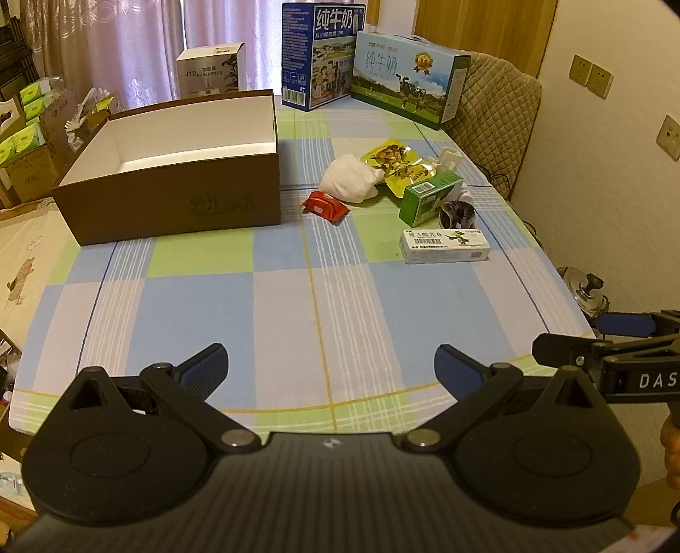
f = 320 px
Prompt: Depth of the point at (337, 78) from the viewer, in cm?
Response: Approximately 72 cm.

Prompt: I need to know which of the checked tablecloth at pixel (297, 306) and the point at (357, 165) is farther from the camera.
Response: The point at (357, 165).

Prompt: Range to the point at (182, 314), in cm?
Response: Approximately 34 cm.

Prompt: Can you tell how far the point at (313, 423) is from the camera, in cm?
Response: Approximately 27 cm.

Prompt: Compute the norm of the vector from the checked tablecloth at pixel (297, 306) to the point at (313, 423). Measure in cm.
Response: Approximately 14 cm.

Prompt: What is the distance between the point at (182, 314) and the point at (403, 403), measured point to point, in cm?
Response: Approximately 26 cm.

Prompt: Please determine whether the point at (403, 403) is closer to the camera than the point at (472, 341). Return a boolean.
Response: True

